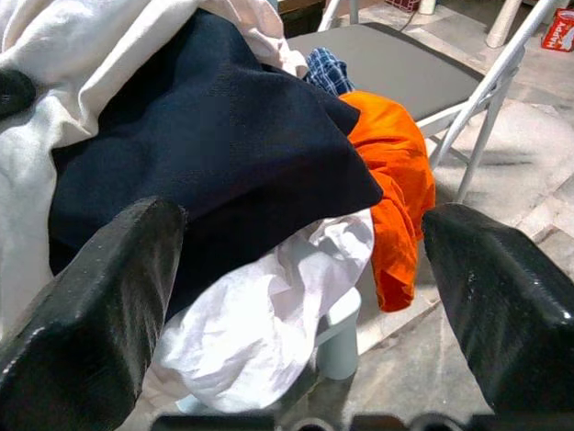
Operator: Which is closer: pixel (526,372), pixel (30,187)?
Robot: pixel (526,372)
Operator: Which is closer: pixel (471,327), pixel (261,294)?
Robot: pixel (471,327)
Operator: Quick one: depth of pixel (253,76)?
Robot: 18.7 cm
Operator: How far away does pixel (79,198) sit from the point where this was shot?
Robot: 17.9 cm
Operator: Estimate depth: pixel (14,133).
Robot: 18.2 cm
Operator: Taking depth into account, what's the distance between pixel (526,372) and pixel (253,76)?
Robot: 16.8 cm
